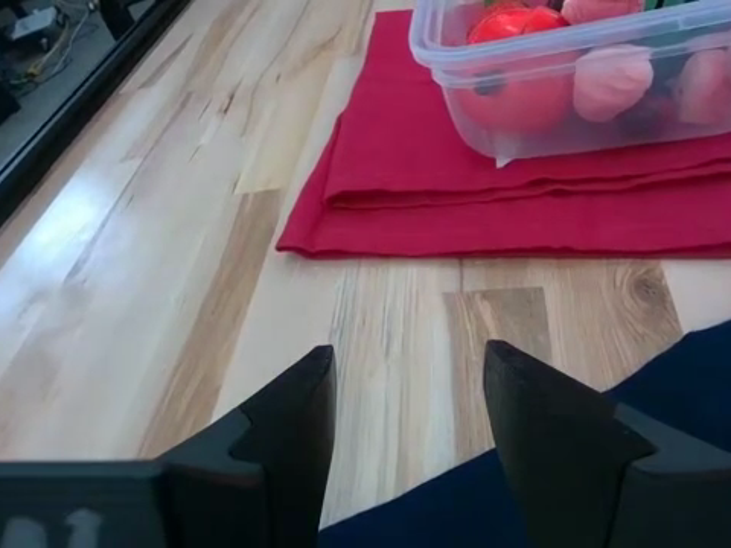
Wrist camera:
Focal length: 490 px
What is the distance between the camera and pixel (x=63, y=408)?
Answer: 221 mm.
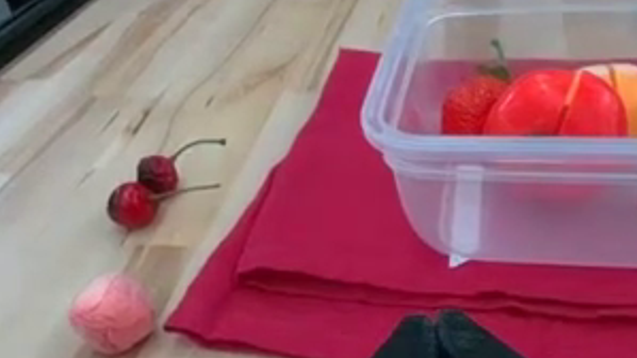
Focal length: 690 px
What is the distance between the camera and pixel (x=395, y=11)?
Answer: 550 mm.
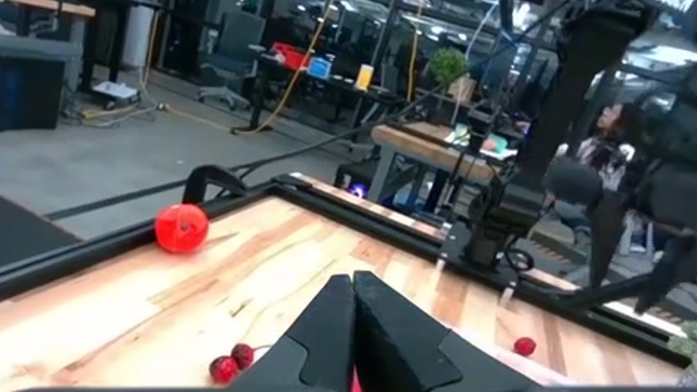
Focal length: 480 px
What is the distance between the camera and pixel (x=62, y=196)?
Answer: 2409 mm.
